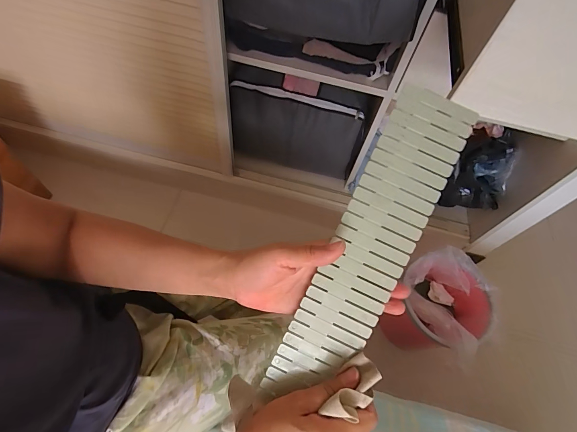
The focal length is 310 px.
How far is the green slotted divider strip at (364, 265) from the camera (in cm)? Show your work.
Endpoints: (439, 94), (296, 389)
Physical size: about 29.9 cm
Apparent size = sqrt((439 - 296)^2 + (389 - 94)^2) = 328 px
Depth = focal length * physical size / apparent size = 310 * 29.9 / 328 = 28.3 cm
